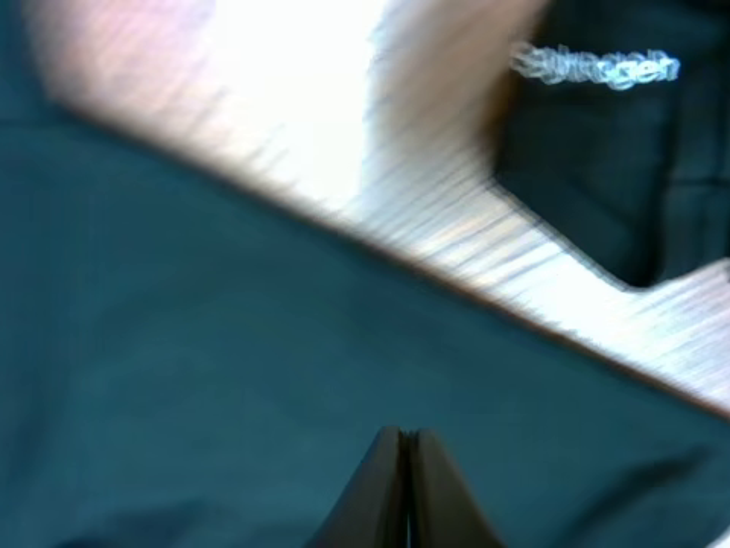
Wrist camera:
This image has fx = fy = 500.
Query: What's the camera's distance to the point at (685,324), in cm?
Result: 20.0 centimeters
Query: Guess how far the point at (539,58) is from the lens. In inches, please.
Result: 6.1 inches
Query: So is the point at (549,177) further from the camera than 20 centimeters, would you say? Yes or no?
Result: No
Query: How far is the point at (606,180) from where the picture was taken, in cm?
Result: 16.6 centimeters
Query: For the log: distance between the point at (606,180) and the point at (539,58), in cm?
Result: 4.8 centimeters
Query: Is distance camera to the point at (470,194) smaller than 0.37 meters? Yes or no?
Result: Yes
